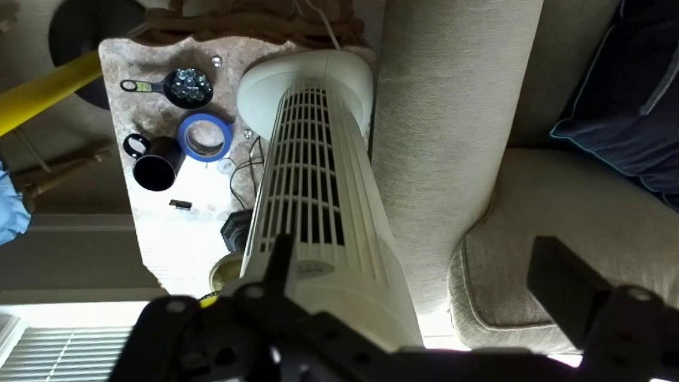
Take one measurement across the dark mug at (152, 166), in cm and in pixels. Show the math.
Real span ~ 10.7 cm
Endpoints: (150, 190), (155, 137)
Span in the image = sqrt((155 - 150)**2 + (190 - 137)**2) = 53 px
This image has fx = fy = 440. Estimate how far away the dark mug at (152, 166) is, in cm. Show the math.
Distance = focal length * real span / span in the image = 440 * 10.7 / 53 = 88.8 cm
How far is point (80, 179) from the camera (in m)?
1.50
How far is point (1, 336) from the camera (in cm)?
109.3
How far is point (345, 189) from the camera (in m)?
0.40
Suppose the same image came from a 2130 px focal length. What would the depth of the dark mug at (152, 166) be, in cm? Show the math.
Distance = focal length * real span / span in the image = 2130 * 10.7 / 53 = 430.0 cm
